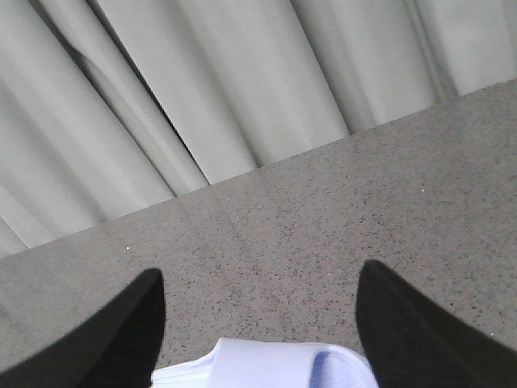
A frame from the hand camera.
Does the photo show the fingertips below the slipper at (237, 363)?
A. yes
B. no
B

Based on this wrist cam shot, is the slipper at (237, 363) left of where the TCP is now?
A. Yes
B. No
A

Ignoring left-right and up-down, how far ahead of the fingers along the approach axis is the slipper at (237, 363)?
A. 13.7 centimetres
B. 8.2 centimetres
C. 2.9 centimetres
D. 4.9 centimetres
A

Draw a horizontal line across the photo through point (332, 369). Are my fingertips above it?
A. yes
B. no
A

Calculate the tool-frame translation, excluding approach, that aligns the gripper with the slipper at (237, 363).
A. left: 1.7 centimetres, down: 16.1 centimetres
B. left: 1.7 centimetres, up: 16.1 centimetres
A

